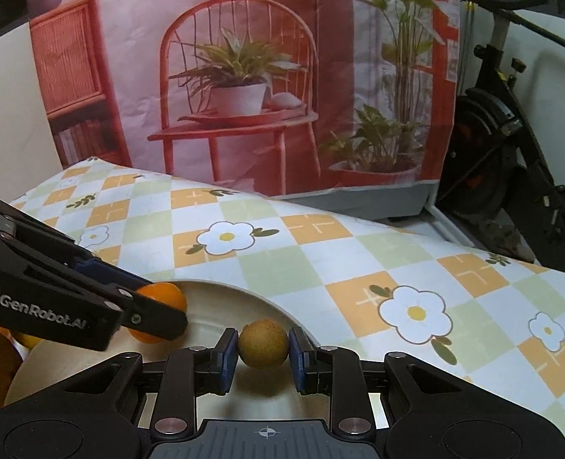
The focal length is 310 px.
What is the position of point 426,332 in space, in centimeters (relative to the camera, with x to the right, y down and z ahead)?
(10.0, 6.8, 19.0)

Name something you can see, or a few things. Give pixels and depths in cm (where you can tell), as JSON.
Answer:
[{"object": "small brown round fruit", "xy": [263, 343], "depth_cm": 12.4}, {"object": "orange", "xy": [163, 299]}, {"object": "printed backdrop", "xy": [236, 73], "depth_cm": 72.6}]

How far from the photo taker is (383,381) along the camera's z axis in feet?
0.275

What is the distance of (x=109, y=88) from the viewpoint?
0.649 meters

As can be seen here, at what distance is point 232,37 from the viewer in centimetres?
67.1

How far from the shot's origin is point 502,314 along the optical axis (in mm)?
196

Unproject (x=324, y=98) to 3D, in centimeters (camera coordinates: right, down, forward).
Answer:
(12.2, -36.9, 82.3)

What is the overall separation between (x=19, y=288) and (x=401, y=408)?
0.377 ft

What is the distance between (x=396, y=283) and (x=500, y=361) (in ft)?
0.342

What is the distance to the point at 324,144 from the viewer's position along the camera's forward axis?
898mm

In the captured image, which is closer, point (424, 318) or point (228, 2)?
point (424, 318)

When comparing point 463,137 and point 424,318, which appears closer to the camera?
point 424,318

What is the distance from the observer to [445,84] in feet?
2.798

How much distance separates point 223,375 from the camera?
0.305 feet

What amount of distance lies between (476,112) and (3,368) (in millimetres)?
1244

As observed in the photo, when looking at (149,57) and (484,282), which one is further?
(149,57)

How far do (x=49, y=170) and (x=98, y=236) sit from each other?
0.976m

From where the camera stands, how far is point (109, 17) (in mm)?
547
